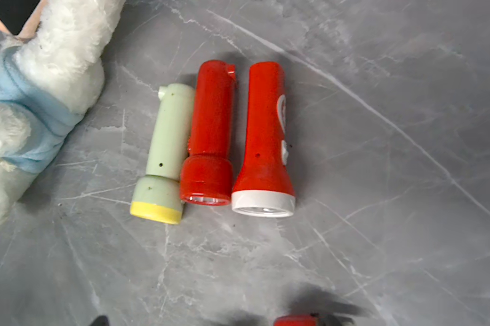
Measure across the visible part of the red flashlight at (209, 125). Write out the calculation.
Physical size ≈ 12.1 cm
Edges: (204, 204), (214, 60)
Size in the image = √((214 − 204)² + (204 − 60)²) = 144 px
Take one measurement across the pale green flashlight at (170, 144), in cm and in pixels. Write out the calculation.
Physical size ≈ 11.9 cm
Edges: (154, 220), (184, 84)
Size in the image = √((184 − 154)² + (220 − 84)²) = 139 px
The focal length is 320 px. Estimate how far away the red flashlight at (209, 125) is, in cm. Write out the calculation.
Depth = focal length × physical size ÷ size in the image = 320 × 12.1 ÷ 144 = 26.9 cm
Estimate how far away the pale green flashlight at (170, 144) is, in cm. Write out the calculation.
Depth = focal length × physical size ÷ size in the image = 320 × 11.9 ÷ 139 = 27.4 cm
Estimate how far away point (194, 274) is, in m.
0.278
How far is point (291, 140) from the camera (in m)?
0.272
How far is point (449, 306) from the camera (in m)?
0.200
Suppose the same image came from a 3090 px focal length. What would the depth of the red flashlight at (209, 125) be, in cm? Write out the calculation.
Depth = focal length × physical size ÷ size in the image = 3090 × 12.1 ÷ 144 = 259.6 cm
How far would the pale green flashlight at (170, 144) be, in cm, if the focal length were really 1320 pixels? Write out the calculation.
Depth = focal length × physical size ÷ size in the image = 1320 × 11.9 ÷ 139 = 113.0 cm
